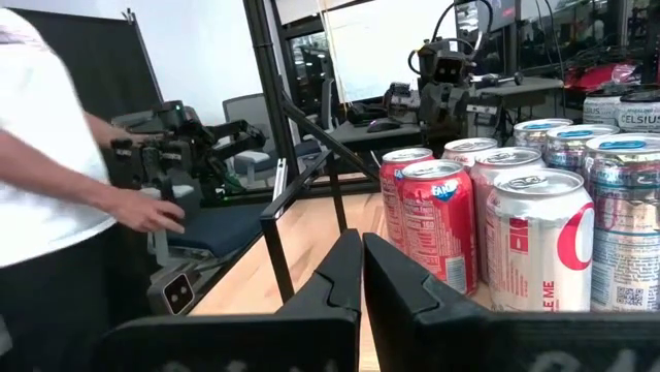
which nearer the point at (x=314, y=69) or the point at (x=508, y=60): the point at (x=508, y=60)
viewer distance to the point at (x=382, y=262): 8 cm
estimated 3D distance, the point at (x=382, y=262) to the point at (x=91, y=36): 275 cm
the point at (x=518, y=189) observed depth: 22 cm
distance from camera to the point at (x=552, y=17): 293 cm
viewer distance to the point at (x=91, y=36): 211 cm
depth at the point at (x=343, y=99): 341 cm
